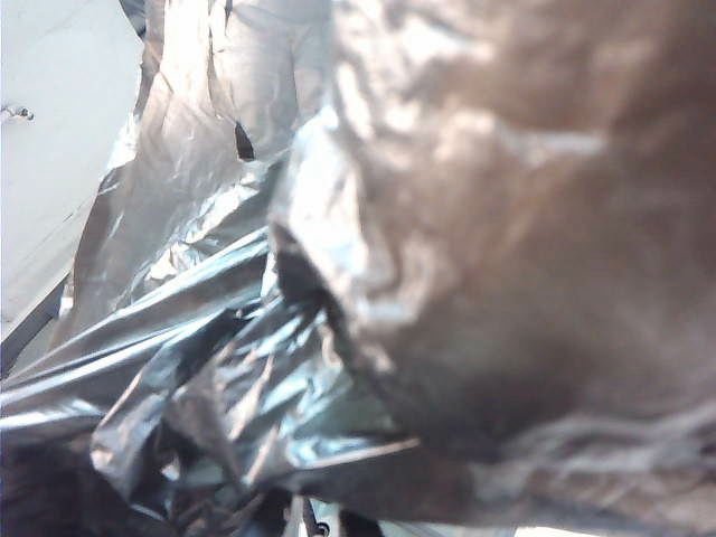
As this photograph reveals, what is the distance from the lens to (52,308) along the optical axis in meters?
2.594

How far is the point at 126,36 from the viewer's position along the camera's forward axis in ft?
7.466

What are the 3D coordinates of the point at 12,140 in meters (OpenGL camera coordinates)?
(-1.396, 0.502, -2.023)

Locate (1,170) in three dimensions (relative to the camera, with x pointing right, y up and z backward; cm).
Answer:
(-144.9, 38.5, -203.6)

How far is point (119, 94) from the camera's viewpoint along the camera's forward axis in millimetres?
2366

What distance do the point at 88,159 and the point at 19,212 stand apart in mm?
380

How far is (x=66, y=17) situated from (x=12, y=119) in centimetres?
45.2

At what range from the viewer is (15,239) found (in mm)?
2227

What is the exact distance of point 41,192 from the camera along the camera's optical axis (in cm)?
223.9

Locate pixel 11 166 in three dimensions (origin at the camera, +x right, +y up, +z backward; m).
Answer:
(-1.427, 0.408, -2.064)

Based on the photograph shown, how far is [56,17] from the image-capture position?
196.3 centimetres

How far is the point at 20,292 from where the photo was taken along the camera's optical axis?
93.78 inches

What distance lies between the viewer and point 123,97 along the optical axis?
2401 millimetres

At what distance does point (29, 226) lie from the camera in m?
2.256
